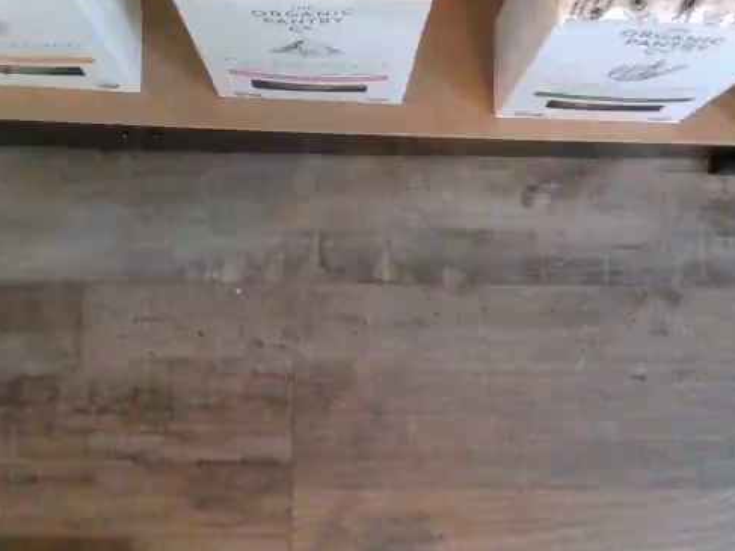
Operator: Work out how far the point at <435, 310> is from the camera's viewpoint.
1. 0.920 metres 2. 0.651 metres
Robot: 2
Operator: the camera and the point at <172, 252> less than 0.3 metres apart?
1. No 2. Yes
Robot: 1
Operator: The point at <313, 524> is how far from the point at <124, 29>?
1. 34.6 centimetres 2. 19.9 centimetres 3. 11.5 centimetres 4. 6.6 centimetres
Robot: 1
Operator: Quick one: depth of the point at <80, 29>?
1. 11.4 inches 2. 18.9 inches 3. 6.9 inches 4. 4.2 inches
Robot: 2
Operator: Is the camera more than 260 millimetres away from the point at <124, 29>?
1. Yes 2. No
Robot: 1
